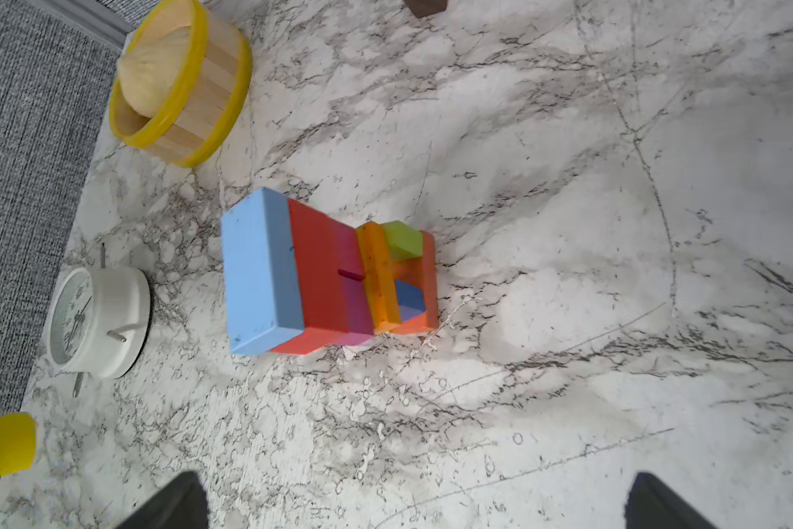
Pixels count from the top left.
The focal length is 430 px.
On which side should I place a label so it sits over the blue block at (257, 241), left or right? left
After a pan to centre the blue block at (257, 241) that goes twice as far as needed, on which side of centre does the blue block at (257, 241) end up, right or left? right
